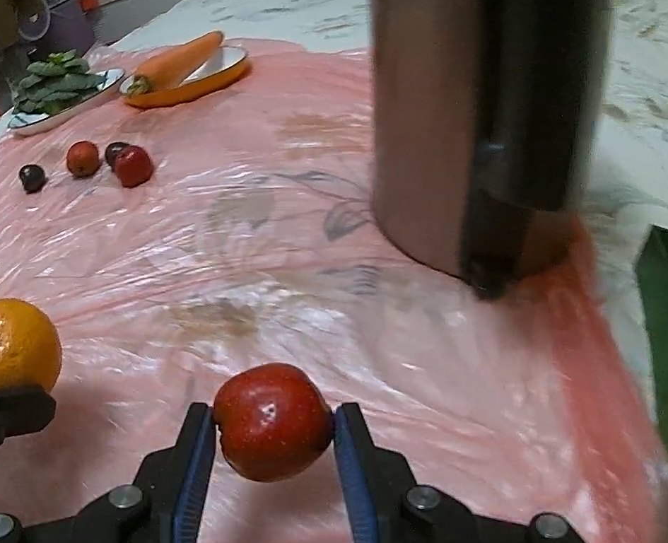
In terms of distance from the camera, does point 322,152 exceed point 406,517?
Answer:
yes
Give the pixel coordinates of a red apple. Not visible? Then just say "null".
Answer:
273,423
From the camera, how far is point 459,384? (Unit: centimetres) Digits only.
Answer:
17.9
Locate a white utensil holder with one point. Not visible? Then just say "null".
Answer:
null
